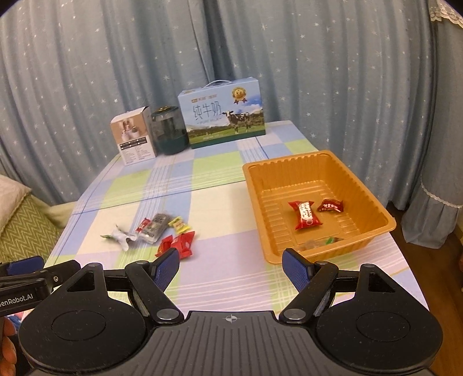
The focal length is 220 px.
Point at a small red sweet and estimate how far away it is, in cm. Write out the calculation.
Pixel: (307, 218)
Opposite edges: (301, 201), (309, 227)
Size in the image = sqrt((309 - 301)**2 + (227 - 201)**2) = 27 px
True size ~ 4.9 cm
Distance from the camera = focal length * true size / size in the image = 220 * 4.9 / 27 = 39.9 cm
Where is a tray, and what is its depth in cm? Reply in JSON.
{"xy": [315, 176], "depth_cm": 48.5}
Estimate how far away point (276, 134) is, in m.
0.743
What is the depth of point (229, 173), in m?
0.578
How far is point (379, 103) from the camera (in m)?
0.851
